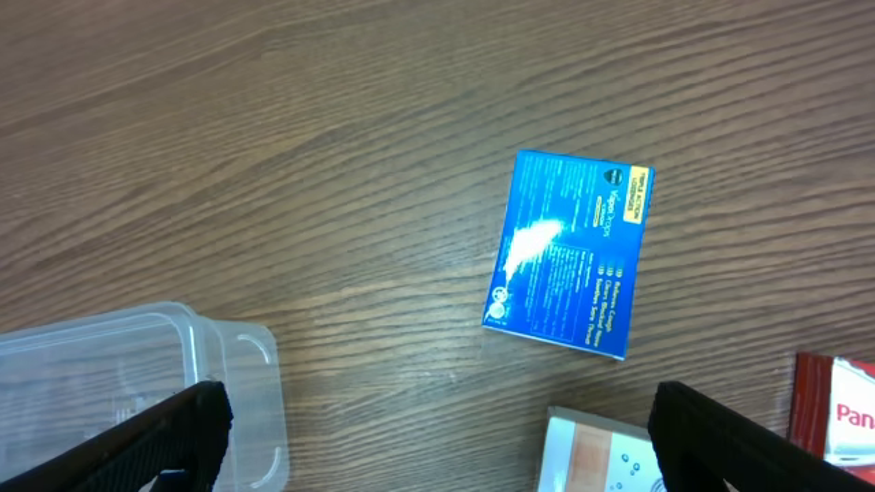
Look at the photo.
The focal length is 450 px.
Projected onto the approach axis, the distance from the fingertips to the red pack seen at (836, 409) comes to 9.8 cm.
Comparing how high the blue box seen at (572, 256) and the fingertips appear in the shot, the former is higher.
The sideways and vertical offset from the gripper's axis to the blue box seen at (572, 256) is 8.1 cm right and 4.4 cm down.
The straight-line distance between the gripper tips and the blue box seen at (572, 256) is 18.8 cm.
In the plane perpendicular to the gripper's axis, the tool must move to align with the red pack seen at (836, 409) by 20.3 cm right and 9.8 cm down.
